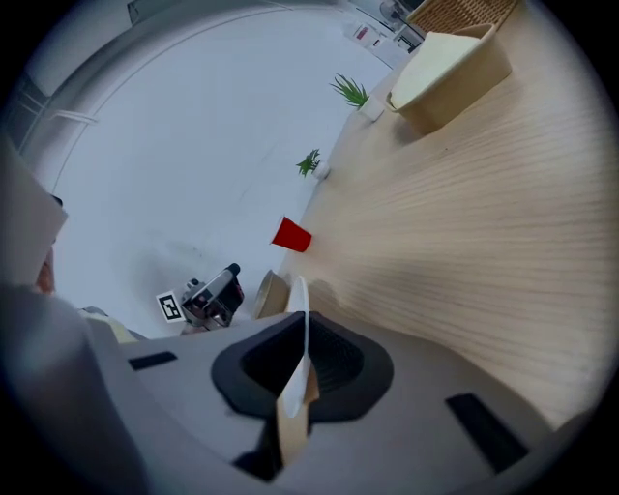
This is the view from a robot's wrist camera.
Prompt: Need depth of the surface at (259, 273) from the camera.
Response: 496 mm

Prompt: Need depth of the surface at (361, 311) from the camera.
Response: 121 mm

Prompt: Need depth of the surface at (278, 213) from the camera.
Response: 524 mm

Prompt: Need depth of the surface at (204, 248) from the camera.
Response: 434 mm

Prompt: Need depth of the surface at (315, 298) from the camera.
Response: 201 mm

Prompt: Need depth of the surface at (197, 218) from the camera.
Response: 427 mm

